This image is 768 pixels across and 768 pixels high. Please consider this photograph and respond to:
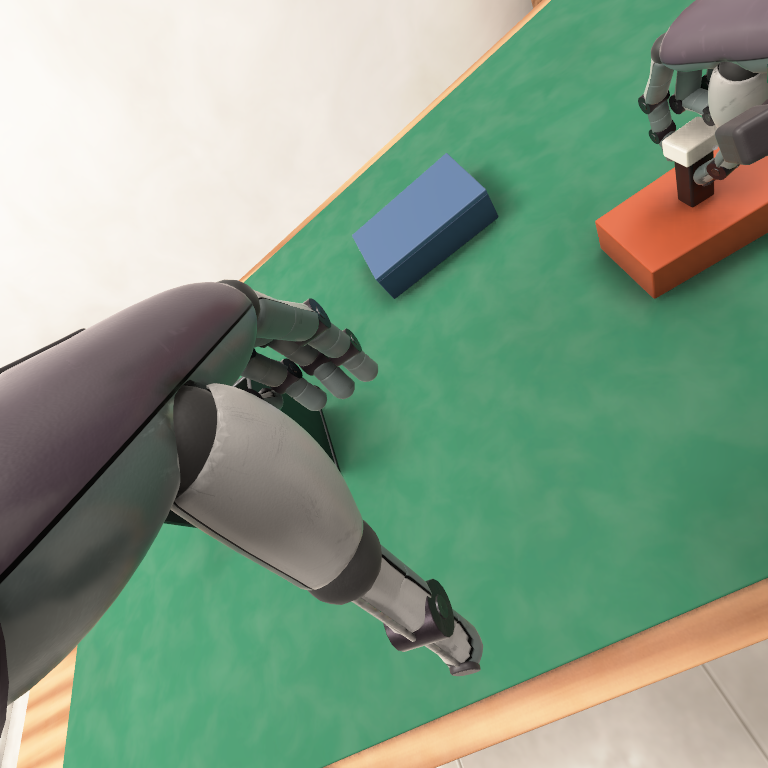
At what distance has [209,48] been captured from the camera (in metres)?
1.595

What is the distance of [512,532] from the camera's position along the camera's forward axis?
1.270 ft

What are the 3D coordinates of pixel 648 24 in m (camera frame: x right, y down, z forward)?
(0.352, -0.478, 0.543)

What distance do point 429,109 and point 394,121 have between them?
4.831 ft

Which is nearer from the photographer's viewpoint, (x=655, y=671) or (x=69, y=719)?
(x=655, y=671)

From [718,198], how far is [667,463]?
0.238m

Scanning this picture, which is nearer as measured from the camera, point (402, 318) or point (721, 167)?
point (721, 167)

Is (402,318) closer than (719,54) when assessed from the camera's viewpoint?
No

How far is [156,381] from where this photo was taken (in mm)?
74

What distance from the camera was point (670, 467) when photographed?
0.340m

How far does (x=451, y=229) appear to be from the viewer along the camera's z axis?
54.1 cm

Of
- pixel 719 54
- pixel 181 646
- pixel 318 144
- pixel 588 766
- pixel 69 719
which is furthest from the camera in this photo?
pixel 318 144

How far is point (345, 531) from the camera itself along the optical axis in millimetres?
97

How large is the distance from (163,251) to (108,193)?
0.335m

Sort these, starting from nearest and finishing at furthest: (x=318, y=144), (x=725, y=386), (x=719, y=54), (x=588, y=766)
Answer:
(x=719, y=54)
(x=725, y=386)
(x=588, y=766)
(x=318, y=144)

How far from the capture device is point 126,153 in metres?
1.754

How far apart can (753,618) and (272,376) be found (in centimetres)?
36.4

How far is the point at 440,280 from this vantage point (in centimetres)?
56.6

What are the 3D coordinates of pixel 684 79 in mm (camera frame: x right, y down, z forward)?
(223, -226, 304)

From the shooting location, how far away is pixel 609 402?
386 mm

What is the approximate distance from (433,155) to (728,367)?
1.788 ft

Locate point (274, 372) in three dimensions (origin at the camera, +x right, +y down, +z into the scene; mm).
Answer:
(-55, -6, 205)

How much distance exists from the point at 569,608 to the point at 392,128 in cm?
223.0
